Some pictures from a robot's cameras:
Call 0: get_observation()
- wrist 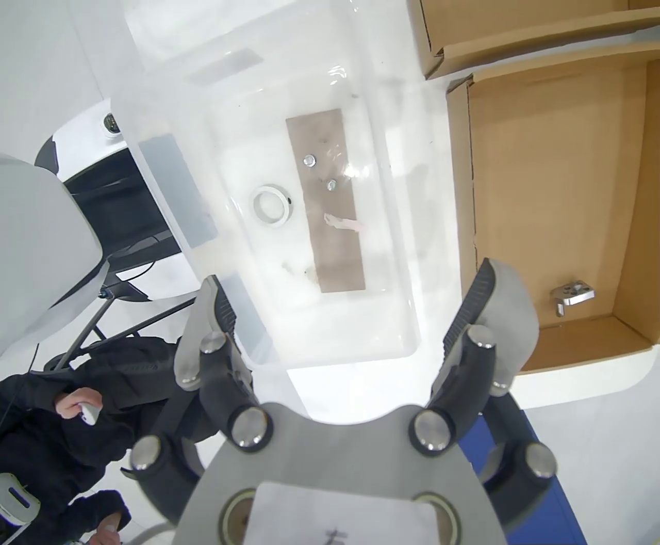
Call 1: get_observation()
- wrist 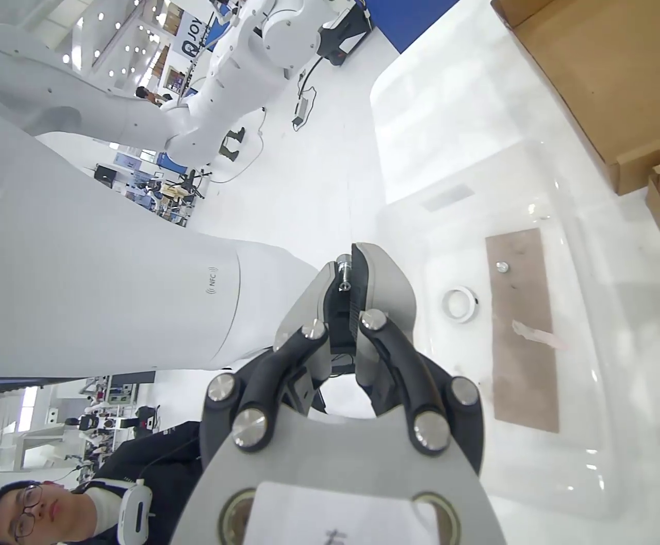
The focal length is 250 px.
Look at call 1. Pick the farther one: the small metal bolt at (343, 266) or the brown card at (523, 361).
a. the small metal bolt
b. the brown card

b

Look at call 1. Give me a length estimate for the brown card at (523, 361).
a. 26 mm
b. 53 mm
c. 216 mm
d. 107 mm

c

